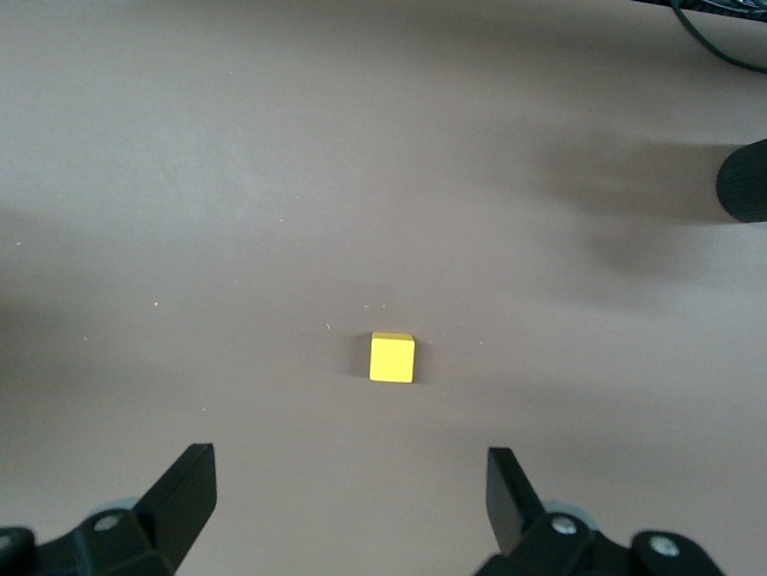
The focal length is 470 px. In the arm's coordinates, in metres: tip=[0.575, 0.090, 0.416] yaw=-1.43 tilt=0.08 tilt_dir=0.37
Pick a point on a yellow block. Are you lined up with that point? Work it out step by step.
Yellow block: pixel (392, 351)
Spot straight below the gripper: (381, 325)
Offset right in the image ≈ 0.013 m
Offset up in the image ≈ -0.025 m
Image right, in the arm's axes = (cos(yaw), sin(yaw)) = (cos(-1.43), sin(-1.43)) = (0.140, -0.990)
Image up, in the arm's axes = (-sin(yaw), cos(yaw)) = (0.990, 0.140)
Move = offset right × image right + offset up × image up = 0.013 × (0.140, -0.990) + (-0.025) × (0.990, 0.140) = (-0.023, -0.016) m
Target = tip + move = (0.575, 0.090) + (-0.023, -0.016) = (0.552, 0.074) m
Distance to move = √((-0.023)² + (-0.016)²) = 0.028 m
Lined up (within 0.02 m)? 0.028 ≥ 0.02, so no
